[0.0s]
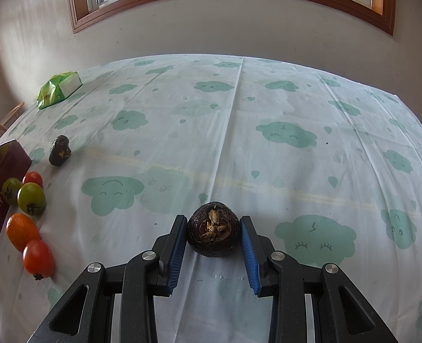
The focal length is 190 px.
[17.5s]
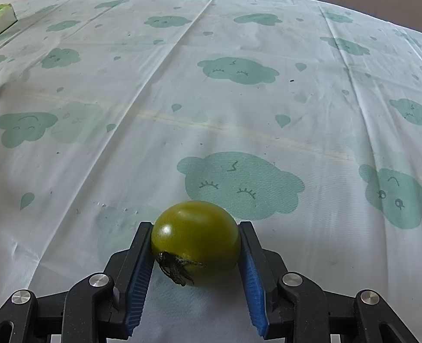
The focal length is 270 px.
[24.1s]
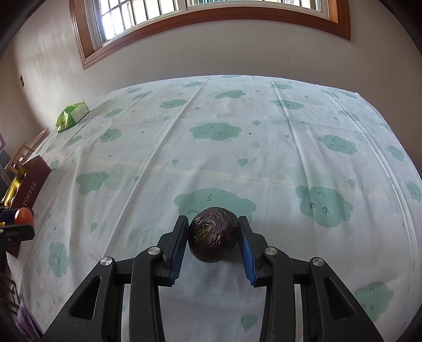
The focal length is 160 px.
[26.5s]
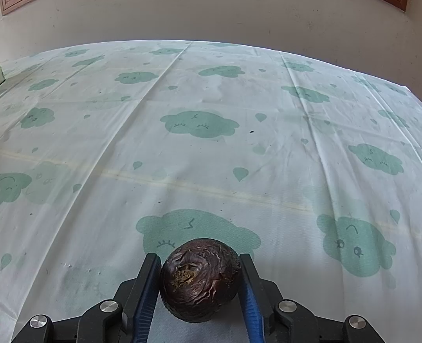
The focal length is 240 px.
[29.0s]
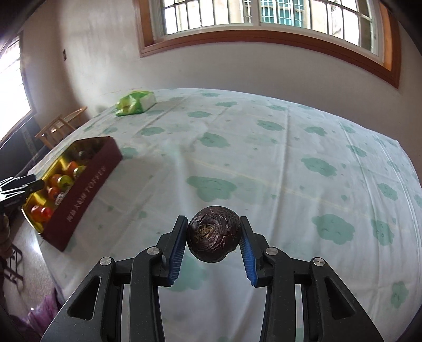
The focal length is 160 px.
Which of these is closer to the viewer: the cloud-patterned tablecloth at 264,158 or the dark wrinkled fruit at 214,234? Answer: dark wrinkled fruit
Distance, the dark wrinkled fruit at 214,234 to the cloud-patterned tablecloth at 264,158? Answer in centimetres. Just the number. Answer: 20.3
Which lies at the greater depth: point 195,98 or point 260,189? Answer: point 195,98
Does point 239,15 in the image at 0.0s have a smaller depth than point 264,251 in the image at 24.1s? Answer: no
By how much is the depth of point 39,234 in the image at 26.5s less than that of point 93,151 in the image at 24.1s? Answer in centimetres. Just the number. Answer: 11.2
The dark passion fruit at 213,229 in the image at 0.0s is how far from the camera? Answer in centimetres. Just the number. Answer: 10.6
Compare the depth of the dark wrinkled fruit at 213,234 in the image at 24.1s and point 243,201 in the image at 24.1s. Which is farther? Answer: point 243,201 in the image at 24.1s
